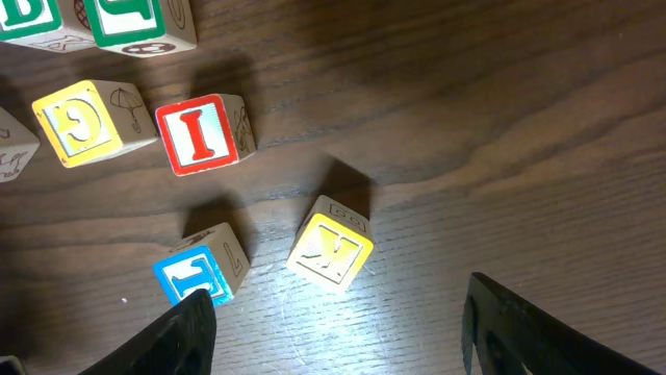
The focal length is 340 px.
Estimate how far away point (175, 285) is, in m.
0.16
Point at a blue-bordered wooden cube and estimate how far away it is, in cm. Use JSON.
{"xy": [206, 265], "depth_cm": 15.5}
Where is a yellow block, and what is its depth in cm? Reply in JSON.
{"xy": [331, 250], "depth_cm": 15.1}
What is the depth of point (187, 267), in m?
0.16
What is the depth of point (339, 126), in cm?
16.9
